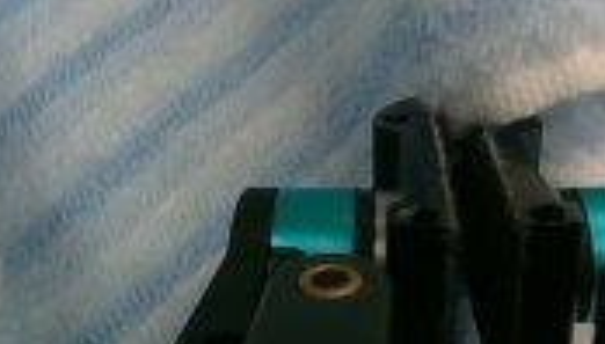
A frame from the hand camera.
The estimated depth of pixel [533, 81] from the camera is 88 millimetres.
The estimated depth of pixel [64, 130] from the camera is 107 millimetres.
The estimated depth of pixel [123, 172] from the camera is 104 millimetres.
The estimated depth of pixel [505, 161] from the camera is 82 millimetres.
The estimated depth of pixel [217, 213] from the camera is 101 millimetres.
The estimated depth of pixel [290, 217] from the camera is 81 millimetres.
